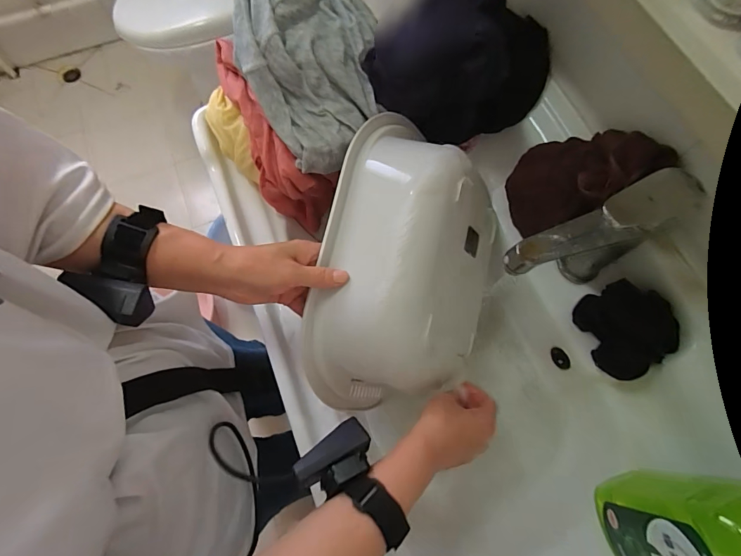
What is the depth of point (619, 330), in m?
0.45
